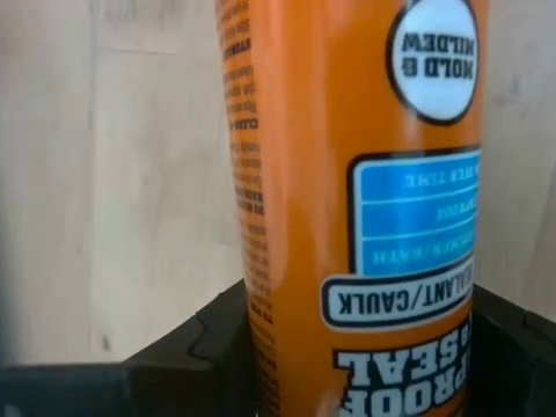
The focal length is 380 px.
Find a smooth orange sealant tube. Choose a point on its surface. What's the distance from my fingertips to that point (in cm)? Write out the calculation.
Where the fingertips would meet: at (343, 278), depth ≈ 11.0 cm
Smooth orange sealant tube: at (353, 80), depth ≈ 5.2 cm
Forward = object depth − fingertip depth = 5.2 − 11.0 = -5.8 cm
Right of the fingertips ≈ -0.4 cm
Down from the fingertips ≈ -3.7 cm
Total distance = √(forward² + right² + down²) = √((-5.8)² + (-0.4)² + (-3.7)²) = 6.9 cm
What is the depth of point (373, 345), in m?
0.06
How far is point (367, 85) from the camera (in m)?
0.05
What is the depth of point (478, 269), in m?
0.10
